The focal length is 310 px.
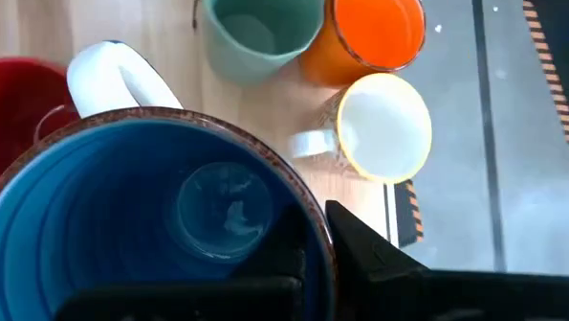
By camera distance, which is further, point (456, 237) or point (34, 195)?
point (456, 237)

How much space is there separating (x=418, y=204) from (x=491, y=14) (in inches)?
45.52

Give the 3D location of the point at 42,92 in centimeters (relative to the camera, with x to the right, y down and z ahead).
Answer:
(-20.1, -5.7, 25.4)

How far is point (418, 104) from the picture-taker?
0.849ft

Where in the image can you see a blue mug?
[154, 229]

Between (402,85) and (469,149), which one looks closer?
(402,85)

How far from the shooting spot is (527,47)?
1802 millimetres

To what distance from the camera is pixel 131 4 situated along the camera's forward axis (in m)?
0.326

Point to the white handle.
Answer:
(125,80)

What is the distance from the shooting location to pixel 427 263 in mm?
1498

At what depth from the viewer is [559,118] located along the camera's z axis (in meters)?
1.865

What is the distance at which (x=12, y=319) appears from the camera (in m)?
0.081

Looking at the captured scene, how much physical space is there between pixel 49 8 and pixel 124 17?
6.7cm

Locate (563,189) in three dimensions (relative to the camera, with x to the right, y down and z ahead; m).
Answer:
(1.670, 0.172, 1.849)

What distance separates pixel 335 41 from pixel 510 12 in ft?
6.884

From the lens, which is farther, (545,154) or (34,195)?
(545,154)

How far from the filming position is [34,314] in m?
0.086

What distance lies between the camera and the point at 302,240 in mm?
77

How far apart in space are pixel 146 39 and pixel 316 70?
184mm
